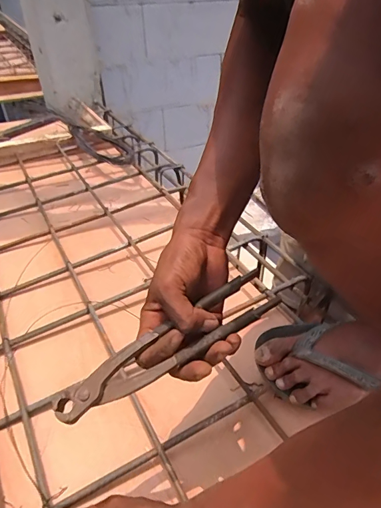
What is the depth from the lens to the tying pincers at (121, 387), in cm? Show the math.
Opposite edges: (69, 424), (273, 297)
True span across the line of sight ≈ 22.1 cm
Apparent span = √((273 − 69)² + (424 − 297)²) = 240 px
Focal length ≈ 400 px
Distance from the camera = focal length × true span ÷ apparent span = 400 × 22.1 ÷ 240 = 36.8 cm
